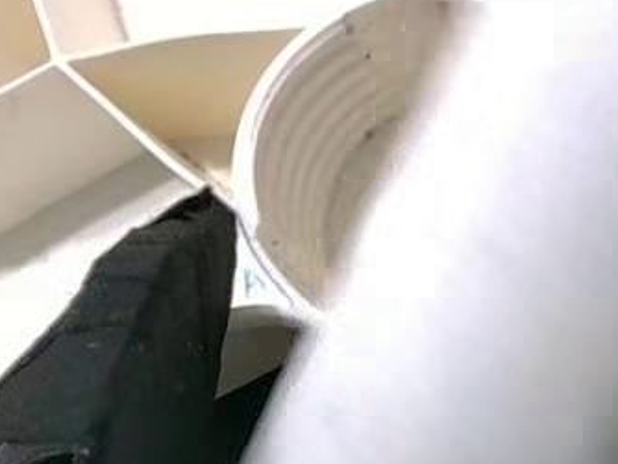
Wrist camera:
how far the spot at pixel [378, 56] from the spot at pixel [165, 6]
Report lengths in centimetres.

6 centimetres

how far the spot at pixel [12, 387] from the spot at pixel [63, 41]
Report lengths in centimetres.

10 centimetres

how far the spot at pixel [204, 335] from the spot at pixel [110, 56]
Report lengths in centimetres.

8 centimetres

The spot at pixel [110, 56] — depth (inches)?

6 inches

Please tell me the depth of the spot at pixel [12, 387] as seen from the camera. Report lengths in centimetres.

7 centimetres

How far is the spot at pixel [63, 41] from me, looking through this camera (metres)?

0.15 metres

